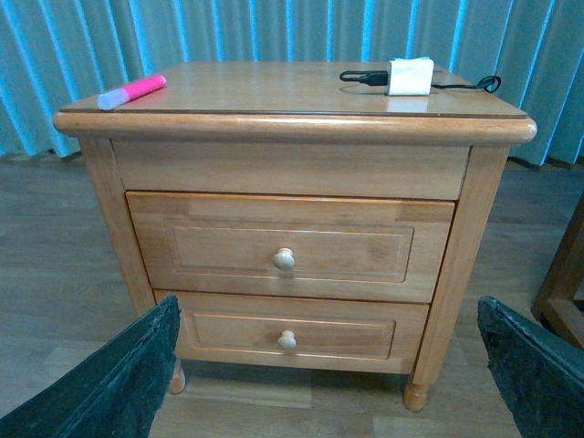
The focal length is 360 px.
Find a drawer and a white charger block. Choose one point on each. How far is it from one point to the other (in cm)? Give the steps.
Drawer: pixel (345, 248), depth: about 43.1 cm
White charger block: pixel (411, 75), depth: about 40.5 cm
Gap in the image plane: about 20.8 cm
Depth gap = 43.1 - 40.5 = 2.6 cm
Total distance = sqrt(gap in the image plane^2 + depth gap^2) = sqrt(20.8^2 + 2.6^2) = 21.0 cm
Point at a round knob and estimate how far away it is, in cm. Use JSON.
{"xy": [283, 259], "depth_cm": 42.6}
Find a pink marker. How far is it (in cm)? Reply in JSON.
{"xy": [119, 96], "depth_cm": 39.1}
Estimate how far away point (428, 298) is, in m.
0.466
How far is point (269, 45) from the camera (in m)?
1.404
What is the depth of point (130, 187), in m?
0.416
